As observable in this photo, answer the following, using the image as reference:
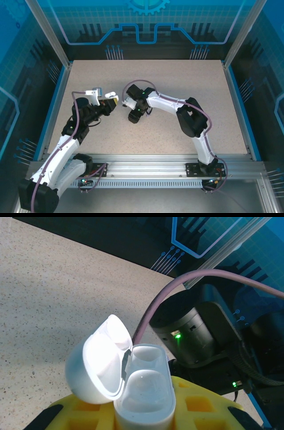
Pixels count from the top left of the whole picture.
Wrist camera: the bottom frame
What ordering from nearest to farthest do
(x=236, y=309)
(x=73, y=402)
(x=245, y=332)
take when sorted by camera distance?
(x=73, y=402), (x=245, y=332), (x=236, y=309)

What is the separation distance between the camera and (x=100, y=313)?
0.430m

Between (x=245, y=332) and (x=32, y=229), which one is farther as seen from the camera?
(x=32, y=229)

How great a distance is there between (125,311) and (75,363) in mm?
447

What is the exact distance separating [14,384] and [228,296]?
0.842 m

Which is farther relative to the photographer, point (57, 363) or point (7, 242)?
point (7, 242)

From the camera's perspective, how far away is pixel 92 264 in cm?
52.4

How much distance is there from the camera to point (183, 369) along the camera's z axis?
0.648 ft

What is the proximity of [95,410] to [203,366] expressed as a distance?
0.481ft

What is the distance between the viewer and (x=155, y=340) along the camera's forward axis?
0.509 metres

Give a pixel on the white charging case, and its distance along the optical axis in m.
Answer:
(144, 392), 0.068 m

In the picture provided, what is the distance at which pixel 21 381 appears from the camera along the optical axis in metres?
0.255

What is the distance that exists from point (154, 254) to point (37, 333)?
55.0 cm

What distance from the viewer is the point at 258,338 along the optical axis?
172 millimetres

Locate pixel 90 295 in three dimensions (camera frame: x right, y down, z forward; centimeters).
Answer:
(-13.3, -7.2, 44.4)

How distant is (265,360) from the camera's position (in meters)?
0.156

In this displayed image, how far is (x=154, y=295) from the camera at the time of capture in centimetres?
65.4

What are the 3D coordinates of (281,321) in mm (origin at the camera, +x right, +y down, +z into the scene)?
(135, -2, 165)
